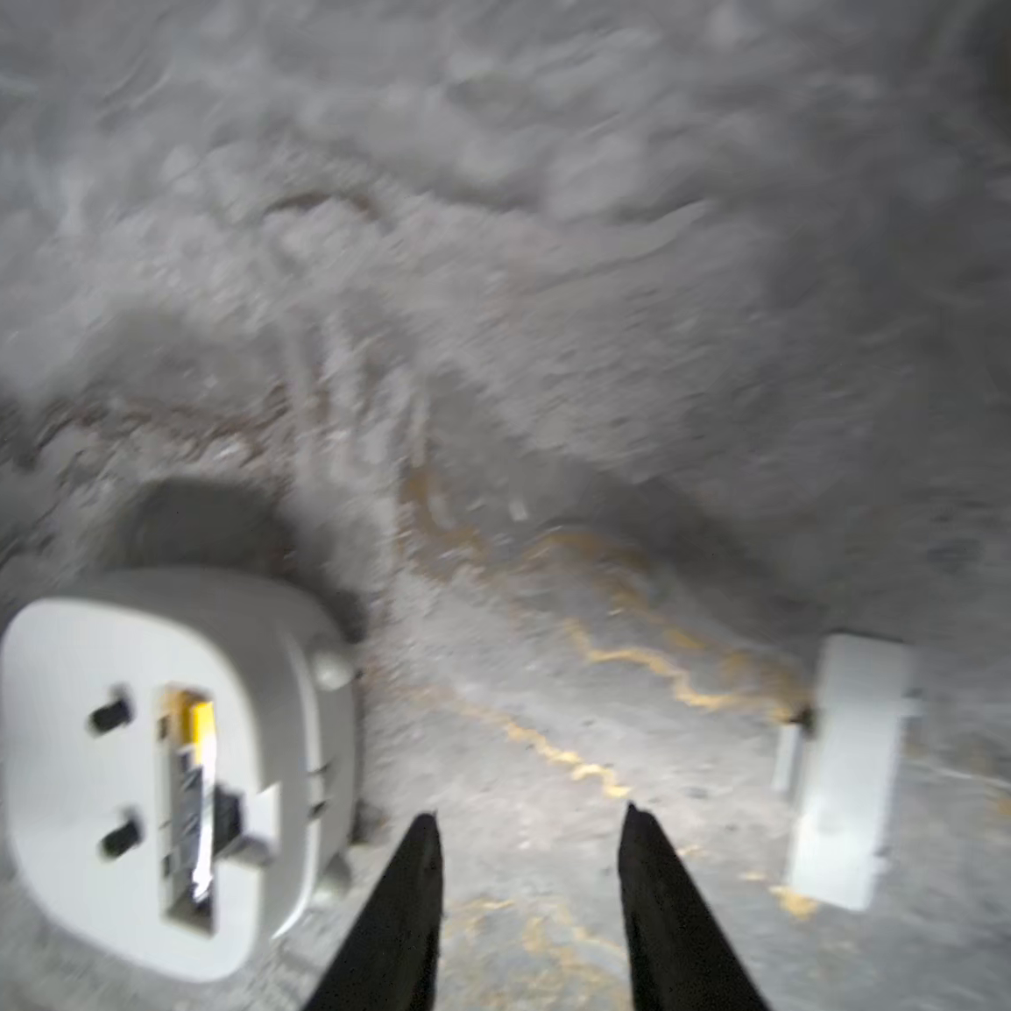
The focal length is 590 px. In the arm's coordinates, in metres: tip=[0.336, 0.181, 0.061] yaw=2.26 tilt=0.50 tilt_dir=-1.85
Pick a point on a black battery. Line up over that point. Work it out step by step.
Black battery: pixel (194, 800)
Going straight down, the gripper lands at: (607, 719)
Offset right in the picture ≈ -0.097 m
Offset up in the picture ≈ -0.019 m
Picture right, in the arm's axes = (cos(yaw), sin(yaw)) = (cos(2.26), sin(2.26)) = (-0.636, 0.772)
Picture up, in the arm's axes = (-sin(yaw), cos(yaw)) = (-0.772, -0.636)
Move = offset right × picture right + offset up × picture up = -0.097 × (-0.636, 0.772) + (-0.019) × (-0.772, -0.636) = (0.076, -0.063) m
Target = tip + move = (0.336, 0.181) + (0.076, -0.063) = (0.412, 0.118) m
Length of the move = √(0.076² + (-0.063)²) = 0.099 m
Lined up already (within 0.02 m)? 0.099 ≥ 0.02, so no
